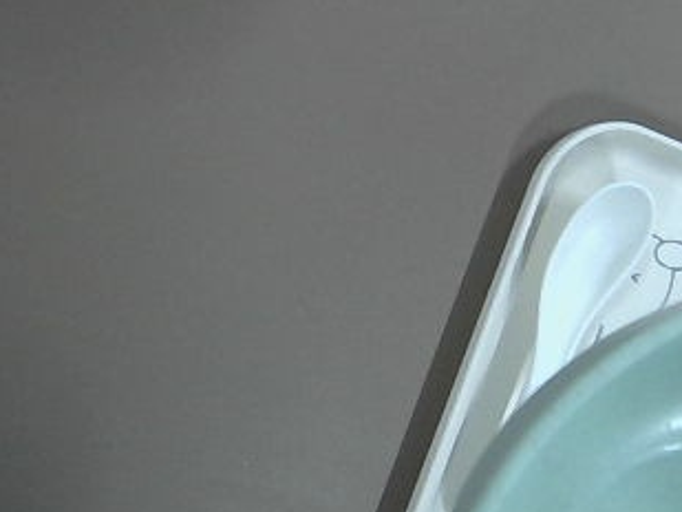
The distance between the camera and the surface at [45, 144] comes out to 0.326 meters.
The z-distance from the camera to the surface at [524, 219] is 0.376 meters.
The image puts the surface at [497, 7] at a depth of 0.368 meters.
